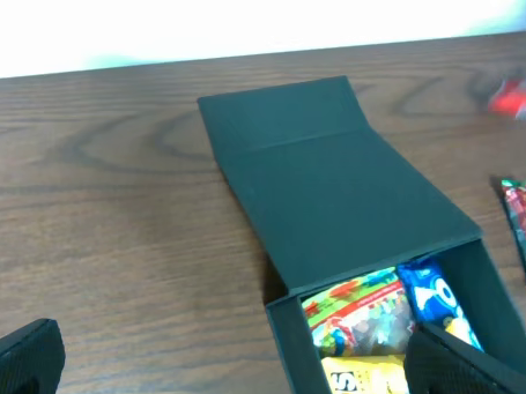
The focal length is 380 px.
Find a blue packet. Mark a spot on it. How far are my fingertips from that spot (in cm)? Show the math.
Where the fingertips would meet: pixel (228, 341), depth ~ 9.5 cm
Blue packet: pixel (432, 300), depth ~ 35.7 cm
Ahead = object depth - fingertip depth = 35.7 - 9.5 = 26.2 cm
Right of the fingertips ~ 19.3 cm
Down from the fingertips ~ 5.5 cm
Total distance = sqrt(ahead**2 + right**2 + down**2) = sqrt(26.2**2 + 19.3**2 + 5.5**2) = 33.0 cm
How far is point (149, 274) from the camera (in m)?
0.356
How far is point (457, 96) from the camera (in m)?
0.513
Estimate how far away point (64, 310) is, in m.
0.331
